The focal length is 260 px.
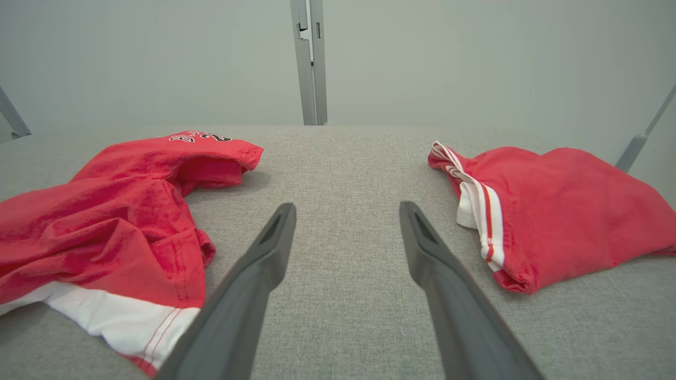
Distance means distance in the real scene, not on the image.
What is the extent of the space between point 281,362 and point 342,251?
90 mm

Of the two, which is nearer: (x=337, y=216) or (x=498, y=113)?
(x=337, y=216)

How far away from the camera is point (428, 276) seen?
0.255ft

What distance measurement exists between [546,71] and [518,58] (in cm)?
9.1

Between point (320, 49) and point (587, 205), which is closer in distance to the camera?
point (587, 205)

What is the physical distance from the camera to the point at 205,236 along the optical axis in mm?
204

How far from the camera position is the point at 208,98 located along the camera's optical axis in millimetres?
764

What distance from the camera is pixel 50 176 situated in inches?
12.75

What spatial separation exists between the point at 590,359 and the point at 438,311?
7.04 inches

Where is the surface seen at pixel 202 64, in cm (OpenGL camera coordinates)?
(-37.2, 34.7, -71.2)

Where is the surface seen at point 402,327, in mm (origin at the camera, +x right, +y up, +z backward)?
(44, -93, -175)

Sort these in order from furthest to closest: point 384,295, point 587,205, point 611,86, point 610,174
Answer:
point 611,86, point 610,174, point 587,205, point 384,295

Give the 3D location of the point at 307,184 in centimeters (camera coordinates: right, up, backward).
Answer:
(-3.3, 0.6, -29.1)

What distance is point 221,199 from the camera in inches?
10.69

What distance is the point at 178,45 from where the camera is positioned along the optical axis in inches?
27.01

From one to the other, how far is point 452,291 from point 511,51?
2.680ft

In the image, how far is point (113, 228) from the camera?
19.8 centimetres

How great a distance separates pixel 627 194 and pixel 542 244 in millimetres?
146

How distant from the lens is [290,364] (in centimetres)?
16.0

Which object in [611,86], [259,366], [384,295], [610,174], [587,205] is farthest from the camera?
[611,86]

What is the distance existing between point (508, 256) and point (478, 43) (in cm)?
67.2

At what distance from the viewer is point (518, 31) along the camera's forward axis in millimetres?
629

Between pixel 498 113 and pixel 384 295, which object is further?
pixel 498 113
